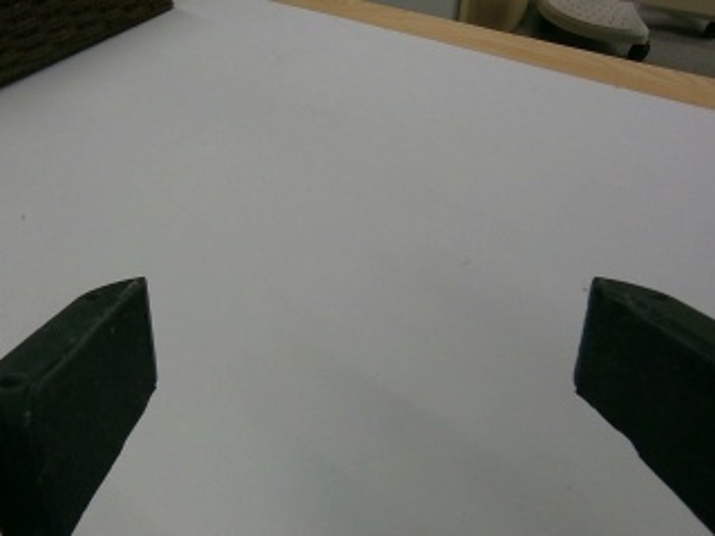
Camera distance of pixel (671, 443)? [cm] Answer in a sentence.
The depth of pixel (671, 443) is 8.0 cm.

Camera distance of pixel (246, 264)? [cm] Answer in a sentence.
The depth of pixel (246, 264) is 25.1 cm.

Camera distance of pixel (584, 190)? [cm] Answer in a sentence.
The depth of pixel (584, 190) is 29.0 cm.

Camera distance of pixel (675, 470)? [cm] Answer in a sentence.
The depth of pixel (675, 470) is 8.0 cm.

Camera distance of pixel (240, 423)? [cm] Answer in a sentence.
The depth of pixel (240, 423) is 19.4 cm.

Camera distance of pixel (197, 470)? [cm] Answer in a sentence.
The depth of pixel (197, 470) is 18.1 cm.

